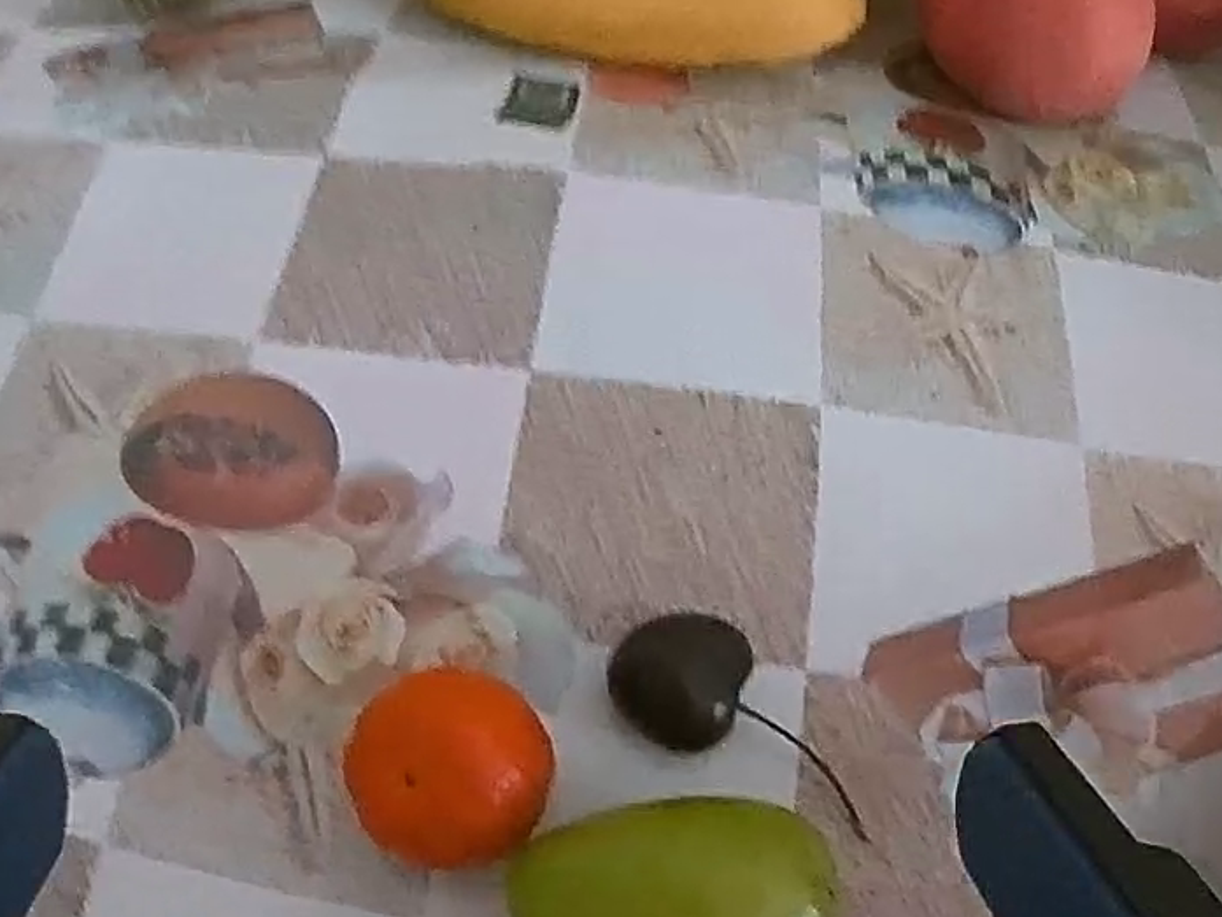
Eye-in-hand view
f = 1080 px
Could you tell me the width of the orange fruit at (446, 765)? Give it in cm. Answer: 3.7 cm
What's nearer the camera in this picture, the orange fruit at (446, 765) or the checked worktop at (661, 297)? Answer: the orange fruit
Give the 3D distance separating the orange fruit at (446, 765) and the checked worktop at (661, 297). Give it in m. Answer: 0.128 m
